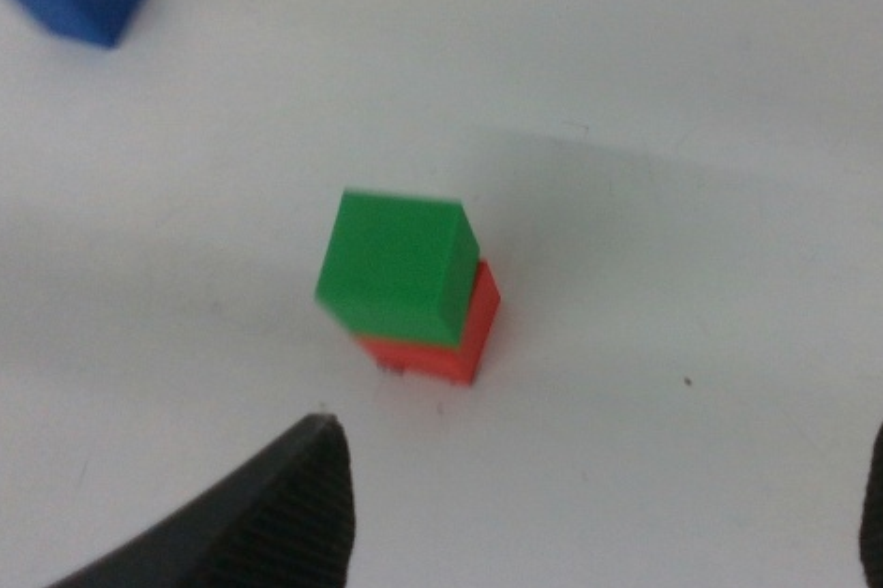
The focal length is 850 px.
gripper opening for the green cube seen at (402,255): 0.06 m
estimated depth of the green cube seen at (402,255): 0.35 m
